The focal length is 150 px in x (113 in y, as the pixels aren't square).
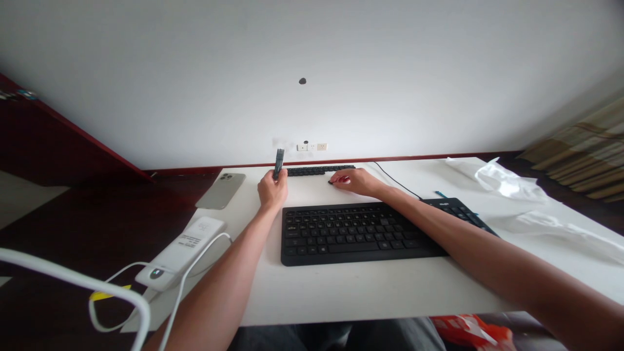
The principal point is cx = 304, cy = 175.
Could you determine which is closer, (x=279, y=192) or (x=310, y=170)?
(x=279, y=192)

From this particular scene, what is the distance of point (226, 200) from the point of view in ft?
1.325

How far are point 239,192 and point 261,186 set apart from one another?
0.342 feet

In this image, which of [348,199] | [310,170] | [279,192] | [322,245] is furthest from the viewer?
[310,170]

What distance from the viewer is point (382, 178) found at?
0.457m

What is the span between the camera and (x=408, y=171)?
18.96 inches

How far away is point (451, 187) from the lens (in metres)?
0.421

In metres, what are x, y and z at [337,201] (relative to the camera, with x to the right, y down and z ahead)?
(0.083, 0.088, 0.379)

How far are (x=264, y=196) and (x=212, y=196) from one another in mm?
174

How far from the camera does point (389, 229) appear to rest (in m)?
0.309

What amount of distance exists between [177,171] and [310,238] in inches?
75.06

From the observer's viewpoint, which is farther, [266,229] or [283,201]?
[283,201]

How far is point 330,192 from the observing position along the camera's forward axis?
0.407m

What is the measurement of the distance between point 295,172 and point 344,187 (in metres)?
0.171

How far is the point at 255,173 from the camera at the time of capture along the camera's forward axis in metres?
0.495

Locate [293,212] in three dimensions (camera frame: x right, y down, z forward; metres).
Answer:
(-0.025, 0.116, 0.353)

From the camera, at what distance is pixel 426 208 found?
0.290 meters

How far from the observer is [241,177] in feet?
1.563

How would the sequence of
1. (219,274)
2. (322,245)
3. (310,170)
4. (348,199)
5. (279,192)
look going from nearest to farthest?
(219,274) → (322,245) → (279,192) → (348,199) → (310,170)

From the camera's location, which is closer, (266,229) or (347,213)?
(266,229)

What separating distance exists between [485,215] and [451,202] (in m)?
0.084

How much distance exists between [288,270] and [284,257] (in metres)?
0.026

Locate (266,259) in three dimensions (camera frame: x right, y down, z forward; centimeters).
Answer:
(-7.0, 21.1, 28.3)
